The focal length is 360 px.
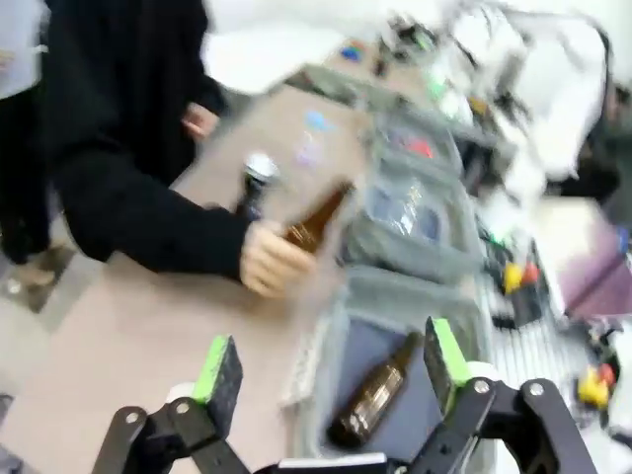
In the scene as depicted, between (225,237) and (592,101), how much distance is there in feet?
2.939

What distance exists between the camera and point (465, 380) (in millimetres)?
104

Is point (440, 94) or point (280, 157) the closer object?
point (280, 157)

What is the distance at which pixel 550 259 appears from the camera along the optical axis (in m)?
0.945

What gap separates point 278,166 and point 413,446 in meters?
0.605

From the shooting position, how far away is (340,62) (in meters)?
1.889

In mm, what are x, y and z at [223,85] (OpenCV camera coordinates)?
(-299, -506, 1051)

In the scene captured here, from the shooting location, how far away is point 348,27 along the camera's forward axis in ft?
9.532

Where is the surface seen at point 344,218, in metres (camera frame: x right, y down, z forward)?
(0.053, -0.046, 0.677)

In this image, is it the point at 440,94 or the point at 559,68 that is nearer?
the point at 440,94

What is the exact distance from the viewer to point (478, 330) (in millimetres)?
467

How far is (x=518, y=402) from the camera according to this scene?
0.297 ft

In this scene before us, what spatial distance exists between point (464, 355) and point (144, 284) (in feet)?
1.580

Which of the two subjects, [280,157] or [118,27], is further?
[280,157]

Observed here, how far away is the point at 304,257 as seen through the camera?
0.429 m

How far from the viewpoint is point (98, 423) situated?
1.047 ft

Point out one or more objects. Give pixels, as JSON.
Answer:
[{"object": "Bottle basket", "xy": [346, 297]}]

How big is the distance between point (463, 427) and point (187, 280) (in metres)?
0.473
